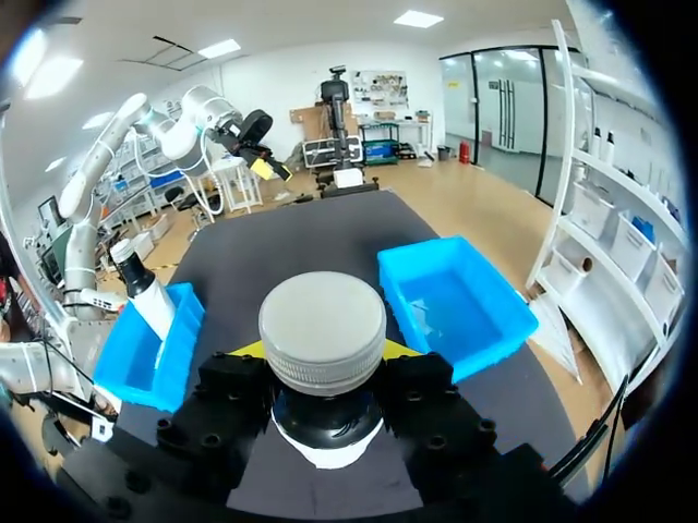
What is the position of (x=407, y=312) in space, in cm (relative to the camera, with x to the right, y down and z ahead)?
(8.7, 7.0, 26.8)

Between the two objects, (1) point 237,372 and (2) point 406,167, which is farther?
(2) point 406,167

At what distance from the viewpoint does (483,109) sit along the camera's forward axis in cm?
284.0

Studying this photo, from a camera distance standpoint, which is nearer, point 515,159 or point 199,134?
point 199,134

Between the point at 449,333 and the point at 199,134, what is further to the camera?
the point at 199,134

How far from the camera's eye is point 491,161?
3162 millimetres

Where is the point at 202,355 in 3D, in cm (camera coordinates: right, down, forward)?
(-21.9, 16.5, 30.5)

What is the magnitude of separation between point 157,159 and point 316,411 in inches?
191.29

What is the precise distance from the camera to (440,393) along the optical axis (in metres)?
0.06

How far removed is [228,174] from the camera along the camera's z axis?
2679mm

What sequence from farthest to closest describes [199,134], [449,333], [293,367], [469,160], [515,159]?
[469,160] → [515,159] → [199,134] → [449,333] → [293,367]

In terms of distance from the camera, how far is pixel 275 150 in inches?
152.30

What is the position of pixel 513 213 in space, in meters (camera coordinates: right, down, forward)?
(2.001, -0.480, 2.021)

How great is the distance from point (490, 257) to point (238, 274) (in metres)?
1.78

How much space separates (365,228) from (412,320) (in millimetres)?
354

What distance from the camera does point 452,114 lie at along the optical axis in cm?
370.7

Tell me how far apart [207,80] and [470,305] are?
4.88 meters

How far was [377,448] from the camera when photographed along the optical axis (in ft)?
0.62

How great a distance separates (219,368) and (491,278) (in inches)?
14.46

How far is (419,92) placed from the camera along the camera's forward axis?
3592 mm

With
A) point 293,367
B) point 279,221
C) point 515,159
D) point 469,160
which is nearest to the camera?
point 293,367

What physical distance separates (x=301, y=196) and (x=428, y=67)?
387.9 cm

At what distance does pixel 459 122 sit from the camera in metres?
3.59
